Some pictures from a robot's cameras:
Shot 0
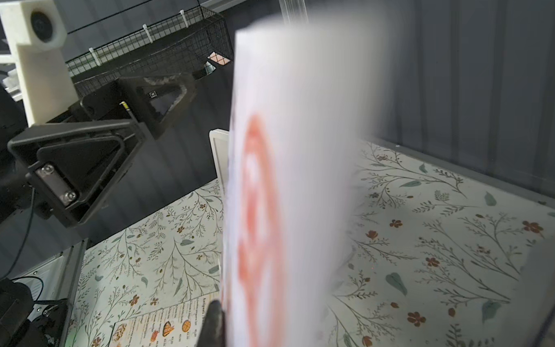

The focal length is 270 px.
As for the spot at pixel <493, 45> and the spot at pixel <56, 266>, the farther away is the spot at pixel <56, 266>.
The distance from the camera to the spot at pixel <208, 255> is 0.505m.
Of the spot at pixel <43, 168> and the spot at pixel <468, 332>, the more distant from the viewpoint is the spot at pixel <468, 332>.
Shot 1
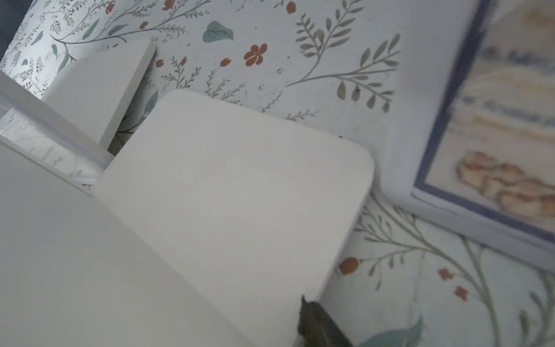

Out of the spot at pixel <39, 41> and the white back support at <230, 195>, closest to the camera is the white back support at <230, 195>.
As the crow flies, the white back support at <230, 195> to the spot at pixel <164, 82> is 0.112m.
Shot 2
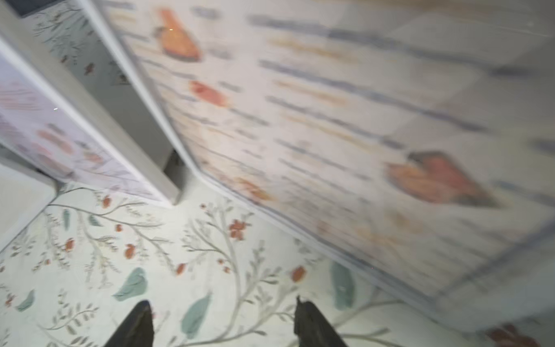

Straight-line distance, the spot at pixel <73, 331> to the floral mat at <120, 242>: 0.075m.
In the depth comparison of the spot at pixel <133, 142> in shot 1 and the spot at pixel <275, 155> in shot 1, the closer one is the spot at pixel <275, 155> in shot 1.
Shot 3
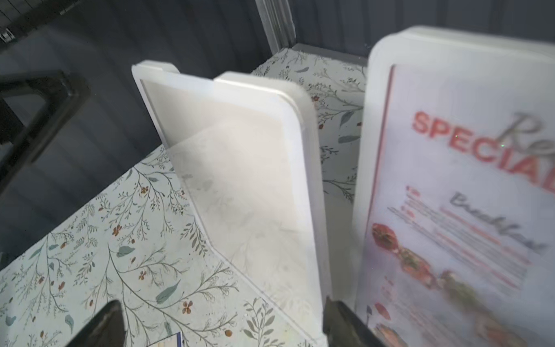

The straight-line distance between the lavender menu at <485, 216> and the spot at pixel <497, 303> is 0.035m.
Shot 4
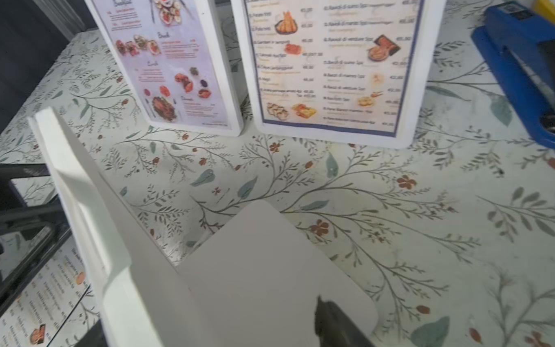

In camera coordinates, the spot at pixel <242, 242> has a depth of 0.284m.
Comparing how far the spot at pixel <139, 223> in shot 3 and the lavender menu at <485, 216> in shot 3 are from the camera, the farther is the spot at pixel <139, 223> in shot 3.
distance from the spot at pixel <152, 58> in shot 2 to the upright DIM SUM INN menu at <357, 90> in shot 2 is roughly 0.078m
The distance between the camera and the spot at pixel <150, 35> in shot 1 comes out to 0.232m.
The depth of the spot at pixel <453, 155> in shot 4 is 0.296m.
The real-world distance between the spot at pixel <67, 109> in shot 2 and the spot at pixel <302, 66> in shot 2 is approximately 0.127m.
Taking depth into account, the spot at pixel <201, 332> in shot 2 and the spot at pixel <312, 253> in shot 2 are 0.086m apart.
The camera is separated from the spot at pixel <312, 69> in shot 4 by 0.276m.
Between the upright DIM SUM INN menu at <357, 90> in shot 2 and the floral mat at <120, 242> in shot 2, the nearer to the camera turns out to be the upright DIM SUM INN menu.
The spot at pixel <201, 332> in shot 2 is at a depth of 0.175m.
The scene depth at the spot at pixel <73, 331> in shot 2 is 0.202m.
